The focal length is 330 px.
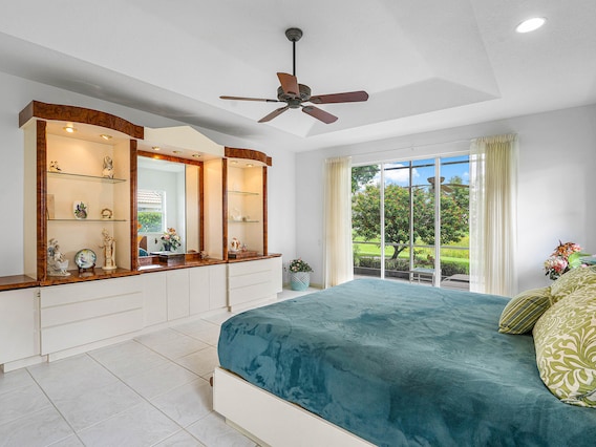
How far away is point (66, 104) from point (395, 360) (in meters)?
4.10

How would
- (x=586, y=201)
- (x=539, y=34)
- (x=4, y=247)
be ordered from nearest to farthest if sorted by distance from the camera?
(x=539, y=34) < (x=4, y=247) < (x=586, y=201)

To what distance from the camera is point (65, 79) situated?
127 inches

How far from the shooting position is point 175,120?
180 inches

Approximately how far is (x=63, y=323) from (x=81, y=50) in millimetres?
2528

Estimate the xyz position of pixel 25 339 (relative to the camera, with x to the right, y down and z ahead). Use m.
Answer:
(-2.47, 1.05, 2.84)

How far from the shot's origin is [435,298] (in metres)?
2.83

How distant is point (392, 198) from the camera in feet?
19.7

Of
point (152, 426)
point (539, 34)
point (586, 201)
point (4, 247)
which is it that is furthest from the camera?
point (586, 201)

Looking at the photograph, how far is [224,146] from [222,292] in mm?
2171

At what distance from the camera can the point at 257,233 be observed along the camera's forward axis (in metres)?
5.54

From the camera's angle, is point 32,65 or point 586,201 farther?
point 586,201

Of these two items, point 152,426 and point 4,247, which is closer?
point 152,426

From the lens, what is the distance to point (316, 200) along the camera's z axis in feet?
21.4

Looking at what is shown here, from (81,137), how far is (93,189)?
59 cm

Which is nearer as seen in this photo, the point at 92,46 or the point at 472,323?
the point at 472,323

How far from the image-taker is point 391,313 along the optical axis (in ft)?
7.79

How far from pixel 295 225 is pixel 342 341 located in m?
5.08

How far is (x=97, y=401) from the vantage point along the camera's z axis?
2.37 metres

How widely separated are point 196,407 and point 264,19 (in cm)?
320

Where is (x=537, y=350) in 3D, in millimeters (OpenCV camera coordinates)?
(1091, 582, 1534)

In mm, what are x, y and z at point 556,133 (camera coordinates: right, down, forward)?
(3289, -1144, 4297)

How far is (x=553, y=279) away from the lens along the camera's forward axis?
13.1 feet
